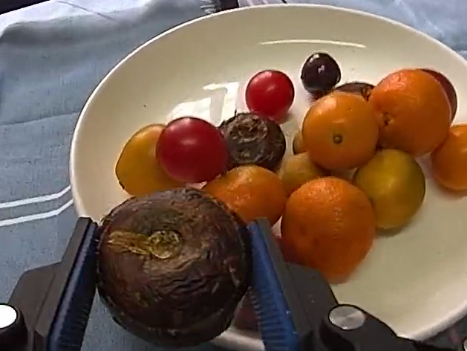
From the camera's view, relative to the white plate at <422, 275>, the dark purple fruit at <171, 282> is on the left.
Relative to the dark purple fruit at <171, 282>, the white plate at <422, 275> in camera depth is farther.
